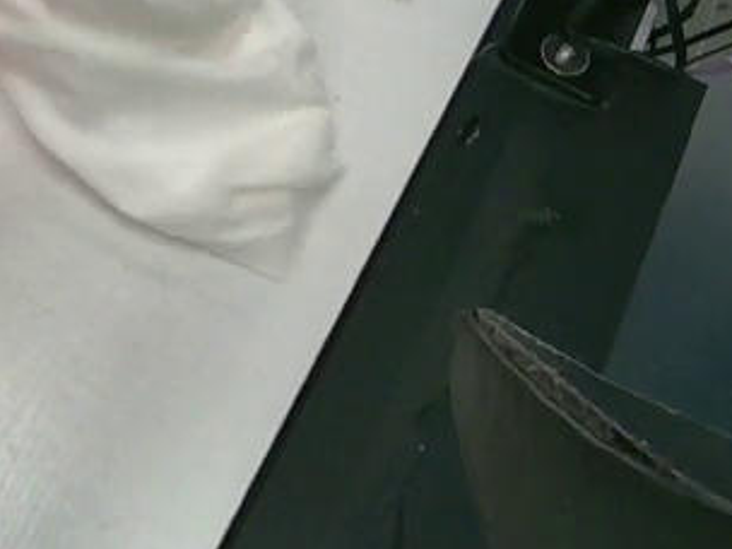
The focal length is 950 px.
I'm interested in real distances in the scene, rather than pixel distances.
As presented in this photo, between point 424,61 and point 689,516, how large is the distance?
506 mm

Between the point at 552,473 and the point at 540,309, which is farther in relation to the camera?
the point at 540,309

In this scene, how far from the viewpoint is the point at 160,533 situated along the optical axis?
440 mm

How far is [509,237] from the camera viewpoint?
53.7cm

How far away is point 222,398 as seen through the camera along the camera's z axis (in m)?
0.468

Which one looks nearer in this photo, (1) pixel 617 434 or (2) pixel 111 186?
(1) pixel 617 434

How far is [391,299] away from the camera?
1.663 ft

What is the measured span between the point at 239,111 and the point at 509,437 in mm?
384

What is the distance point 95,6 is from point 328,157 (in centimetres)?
16.3

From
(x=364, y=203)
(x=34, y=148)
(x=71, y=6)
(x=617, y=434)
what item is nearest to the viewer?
(x=617, y=434)

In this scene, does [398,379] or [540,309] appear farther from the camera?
[540,309]

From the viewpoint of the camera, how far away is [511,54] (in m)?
0.574

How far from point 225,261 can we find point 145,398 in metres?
0.083

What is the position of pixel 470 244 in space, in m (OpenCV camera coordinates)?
(0.055, -0.017, 0.529)

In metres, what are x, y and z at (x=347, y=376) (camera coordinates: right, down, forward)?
(-0.010, 0.051, 0.487)

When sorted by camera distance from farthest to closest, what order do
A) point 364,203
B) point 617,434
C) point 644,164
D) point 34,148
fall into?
1. point 644,164
2. point 364,203
3. point 34,148
4. point 617,434

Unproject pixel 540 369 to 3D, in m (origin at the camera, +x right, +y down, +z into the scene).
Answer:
(0.020, 0.011, 0.116)

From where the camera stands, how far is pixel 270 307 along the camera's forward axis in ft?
1.607

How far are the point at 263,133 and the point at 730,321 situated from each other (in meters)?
0.276

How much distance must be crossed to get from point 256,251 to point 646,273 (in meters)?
0.218

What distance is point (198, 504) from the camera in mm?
449

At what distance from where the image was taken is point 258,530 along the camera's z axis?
0.451 m

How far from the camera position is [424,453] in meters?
0.483
